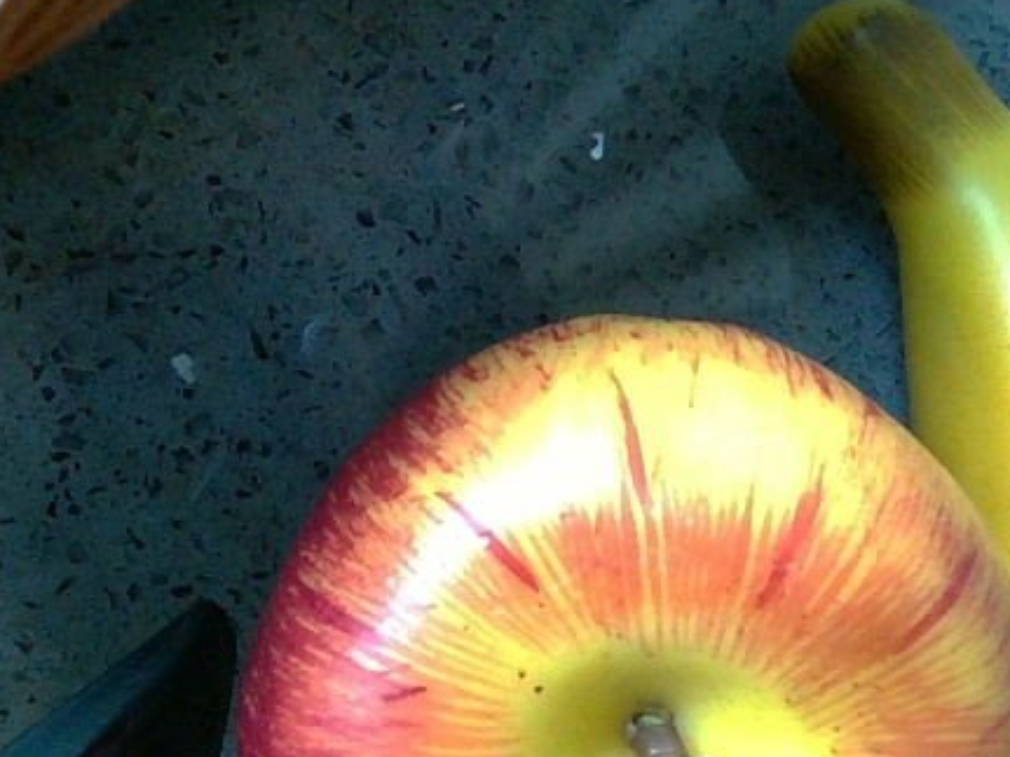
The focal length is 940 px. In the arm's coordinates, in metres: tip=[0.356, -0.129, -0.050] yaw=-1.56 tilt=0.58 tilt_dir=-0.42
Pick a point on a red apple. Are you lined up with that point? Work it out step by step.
Red apple: at (622, 519)
Where the gripper would land: (600, 634)
Error right in the picture ≈ -0.011 m, ignoring height (the point only appears right of the landing spot because of the viewpoint)
Error up in the picture ≈ 0.015 m
Picture right, in the arm's axes = (cos(yaw), sin(yaw)) = (cos(-1.56), sin(-1.56)) = (0.011, -1.000)
Picture up, in the arm's axes = (-sin(yaw), cos(yaw)) = (1.000, 0.011)
Move = error right × picture right + error up × picture up = -0.011 × (0.011, -1.000) + 0.015 × (1.000, 0.011) = (0.015, 0.011) m
Target = tip + move = (0.356, -0.129) + (0.015, 0.011) = (0.371, -0.118) m
Distance to move = √(0.015² + 0.011²) = 0.019 m
Lined up (within 0.02 m)? 0.019 < 0.02, so yes
